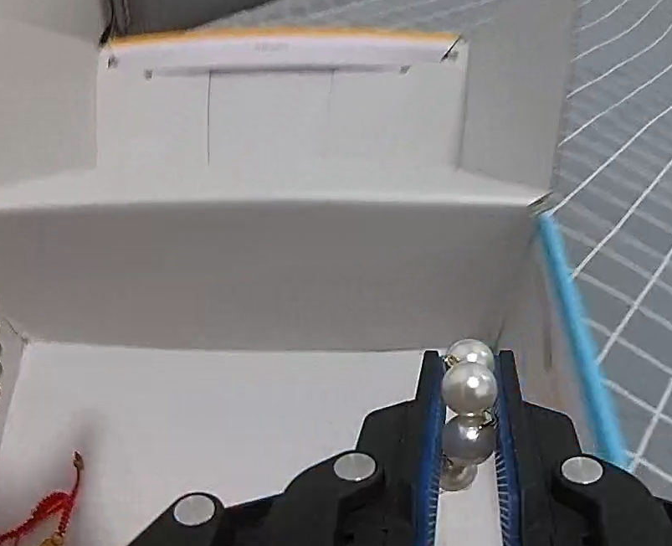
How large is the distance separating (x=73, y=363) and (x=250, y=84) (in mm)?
268

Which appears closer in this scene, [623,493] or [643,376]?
[623,493]

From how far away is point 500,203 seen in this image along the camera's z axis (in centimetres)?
21.8

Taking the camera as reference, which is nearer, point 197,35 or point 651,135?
point 197,35

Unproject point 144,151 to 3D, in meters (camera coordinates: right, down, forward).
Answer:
(-0.181, -0.105, 0.445)

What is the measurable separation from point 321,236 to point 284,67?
248 millimetres

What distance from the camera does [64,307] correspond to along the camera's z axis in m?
0.290

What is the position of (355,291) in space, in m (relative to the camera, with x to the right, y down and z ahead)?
(0.010, 0.010, 0.267)

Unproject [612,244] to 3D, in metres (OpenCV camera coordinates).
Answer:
(0.216, -0.022, 0.365)

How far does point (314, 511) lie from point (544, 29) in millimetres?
245

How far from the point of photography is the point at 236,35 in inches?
16.56

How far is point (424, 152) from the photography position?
0.435m

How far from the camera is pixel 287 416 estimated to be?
28.7 centimetres

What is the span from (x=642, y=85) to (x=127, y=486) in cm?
69.7

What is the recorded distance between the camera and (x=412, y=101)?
1.393 ft

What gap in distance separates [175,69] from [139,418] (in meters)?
0.296

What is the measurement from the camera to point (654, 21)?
675mm

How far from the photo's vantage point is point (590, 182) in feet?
1.382

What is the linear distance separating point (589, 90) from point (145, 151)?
1.649 ft

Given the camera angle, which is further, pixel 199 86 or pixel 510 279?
pixel 199 86

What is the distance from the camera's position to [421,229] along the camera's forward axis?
0.757 feet

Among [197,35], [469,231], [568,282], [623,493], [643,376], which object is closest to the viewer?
[623,493]

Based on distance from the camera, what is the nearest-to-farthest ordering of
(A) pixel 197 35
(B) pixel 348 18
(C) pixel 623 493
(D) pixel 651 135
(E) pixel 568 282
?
(C) pixel 623 493 < (E) pixel 568 282 < (A) pixel 197 35 < (D) pixel 651 135 < (B) pixel 348 18
